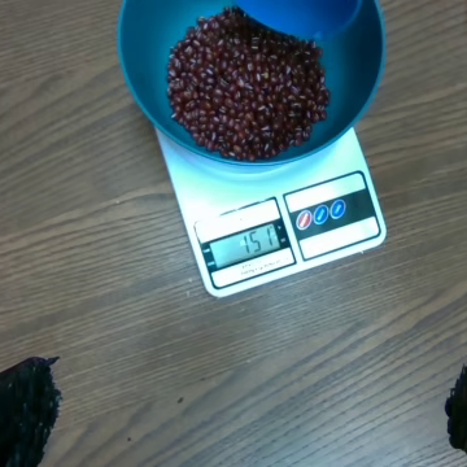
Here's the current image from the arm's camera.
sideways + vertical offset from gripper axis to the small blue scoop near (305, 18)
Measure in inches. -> Right 1.2 inches and up 3.1 inches
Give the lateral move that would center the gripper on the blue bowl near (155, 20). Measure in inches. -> Left 2.9 inches
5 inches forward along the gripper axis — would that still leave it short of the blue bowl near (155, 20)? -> Yes
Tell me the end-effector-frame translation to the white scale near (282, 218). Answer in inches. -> Right 0.6 inches, down 2.5 inches and forward 9.3 inches
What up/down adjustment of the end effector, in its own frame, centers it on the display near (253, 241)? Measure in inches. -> Down 3.1 inches
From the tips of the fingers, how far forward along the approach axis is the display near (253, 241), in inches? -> 8.9 inches
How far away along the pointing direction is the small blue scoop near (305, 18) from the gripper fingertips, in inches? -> 9.8 inches
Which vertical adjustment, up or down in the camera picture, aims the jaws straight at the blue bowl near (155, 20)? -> Up
